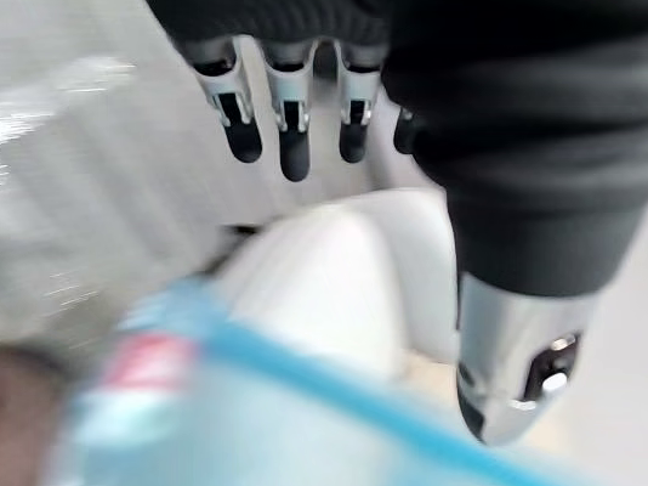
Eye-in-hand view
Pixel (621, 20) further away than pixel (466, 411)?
nope
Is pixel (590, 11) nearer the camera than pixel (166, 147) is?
yep
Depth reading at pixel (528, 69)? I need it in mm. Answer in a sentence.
The distance between the camera and pixel (528, 69) comes out to 43 mm.
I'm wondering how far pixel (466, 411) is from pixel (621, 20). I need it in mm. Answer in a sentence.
Measured in 3D, the distance from pixel (621, 20) to pixel (466, 411) is 74 mm.
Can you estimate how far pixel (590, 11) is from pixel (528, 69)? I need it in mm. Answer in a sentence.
Measured in 3D, the distance from pixel (528, 69) to pixel (590, 11) is 7 mm.
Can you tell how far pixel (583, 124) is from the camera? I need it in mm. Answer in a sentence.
Pixel (583, 124) appears at a camera distance of 44 mm.
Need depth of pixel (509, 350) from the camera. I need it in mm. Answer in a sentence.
The depth of pixel (509, 350) is 64 mm.
